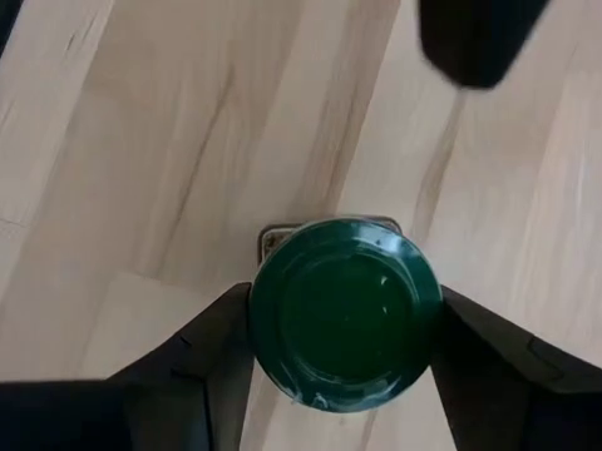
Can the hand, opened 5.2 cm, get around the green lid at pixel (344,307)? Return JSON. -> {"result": true}
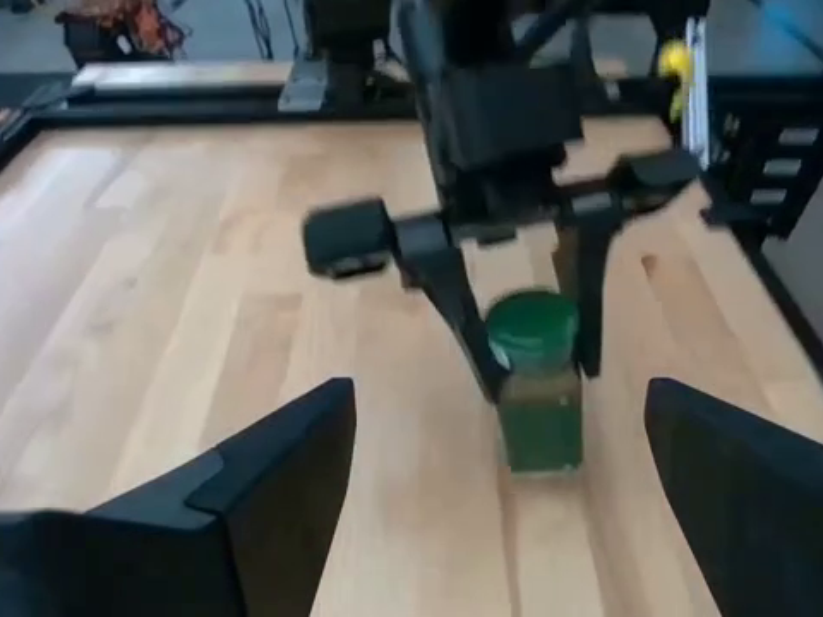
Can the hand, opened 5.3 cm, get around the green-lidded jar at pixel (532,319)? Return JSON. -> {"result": true}
